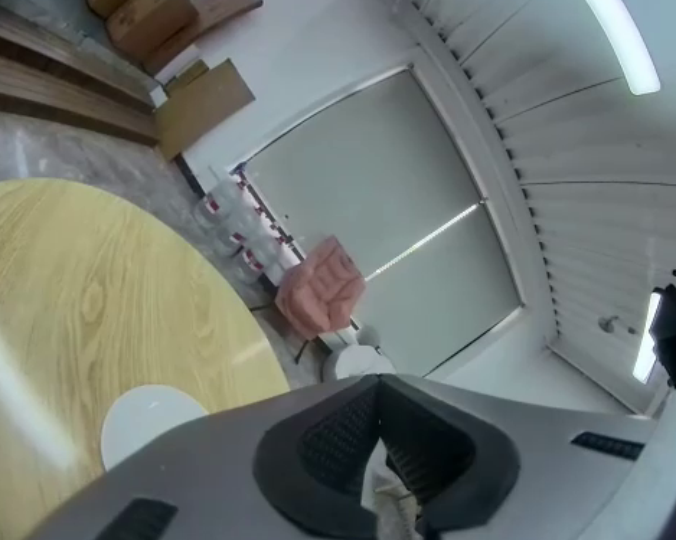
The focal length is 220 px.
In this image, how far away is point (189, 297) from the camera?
337mm

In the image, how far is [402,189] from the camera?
1886 millimetres

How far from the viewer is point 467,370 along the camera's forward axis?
2269mm

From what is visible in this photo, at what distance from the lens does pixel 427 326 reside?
223.9 cm

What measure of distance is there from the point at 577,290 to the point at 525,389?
1.474 metres

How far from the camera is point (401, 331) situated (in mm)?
2246

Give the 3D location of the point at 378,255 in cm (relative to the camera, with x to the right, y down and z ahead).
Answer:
(38.0, -13.8, 203.6)

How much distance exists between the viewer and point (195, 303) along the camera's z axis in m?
0.343

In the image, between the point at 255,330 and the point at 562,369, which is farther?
the point at 562,369

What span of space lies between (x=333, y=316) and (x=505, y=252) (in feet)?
6.712

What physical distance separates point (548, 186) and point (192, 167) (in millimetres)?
3117

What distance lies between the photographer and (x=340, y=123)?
5.689 ft

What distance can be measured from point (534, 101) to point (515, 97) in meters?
0.181

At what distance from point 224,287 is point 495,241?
2.559m

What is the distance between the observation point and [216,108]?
1.505m

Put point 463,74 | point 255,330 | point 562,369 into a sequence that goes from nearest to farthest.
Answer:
point 255,330
point 463,74
point 562,369

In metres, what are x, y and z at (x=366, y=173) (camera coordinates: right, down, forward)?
(0.240, -0.874, 1.848)

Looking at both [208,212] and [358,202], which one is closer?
[208,212]

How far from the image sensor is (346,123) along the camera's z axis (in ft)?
5.687

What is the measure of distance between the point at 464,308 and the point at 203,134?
123.40 inches

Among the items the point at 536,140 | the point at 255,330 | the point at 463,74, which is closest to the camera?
the point at 255,330

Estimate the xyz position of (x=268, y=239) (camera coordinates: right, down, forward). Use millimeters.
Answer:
(-538, -232, 1680)

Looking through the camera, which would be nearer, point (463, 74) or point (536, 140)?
point (536, 140)
